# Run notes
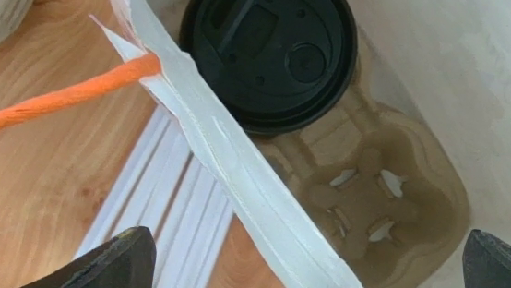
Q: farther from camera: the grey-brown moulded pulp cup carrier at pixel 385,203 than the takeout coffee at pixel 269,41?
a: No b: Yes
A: b
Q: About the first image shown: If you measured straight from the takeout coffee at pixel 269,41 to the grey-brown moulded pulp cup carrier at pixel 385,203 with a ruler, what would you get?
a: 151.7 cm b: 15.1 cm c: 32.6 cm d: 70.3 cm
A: b
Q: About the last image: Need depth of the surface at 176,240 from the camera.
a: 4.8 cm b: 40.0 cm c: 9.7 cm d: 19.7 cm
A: b
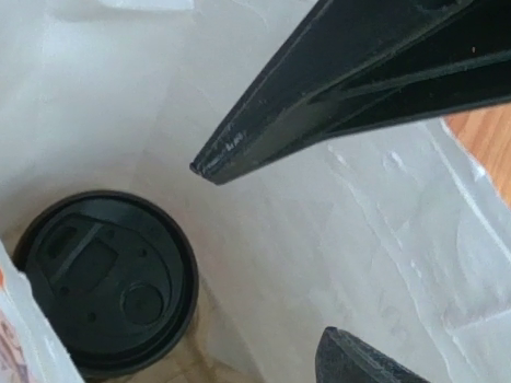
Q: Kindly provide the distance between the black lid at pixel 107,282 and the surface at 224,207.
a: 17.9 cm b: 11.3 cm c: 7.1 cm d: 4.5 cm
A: c
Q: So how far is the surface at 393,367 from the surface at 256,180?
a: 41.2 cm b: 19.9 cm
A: b
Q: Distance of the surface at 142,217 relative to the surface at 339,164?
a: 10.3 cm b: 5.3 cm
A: a
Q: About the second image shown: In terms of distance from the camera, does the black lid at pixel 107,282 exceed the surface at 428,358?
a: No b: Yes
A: b
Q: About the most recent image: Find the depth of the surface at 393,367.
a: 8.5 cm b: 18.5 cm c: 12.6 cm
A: c
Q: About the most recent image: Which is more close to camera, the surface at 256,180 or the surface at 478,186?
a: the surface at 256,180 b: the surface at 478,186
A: b
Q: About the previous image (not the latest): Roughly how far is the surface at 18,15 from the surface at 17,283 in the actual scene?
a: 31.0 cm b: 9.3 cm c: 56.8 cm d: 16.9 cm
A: d
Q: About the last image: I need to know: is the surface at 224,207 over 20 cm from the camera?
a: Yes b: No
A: a
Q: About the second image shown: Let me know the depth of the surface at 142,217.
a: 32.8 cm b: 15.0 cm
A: a
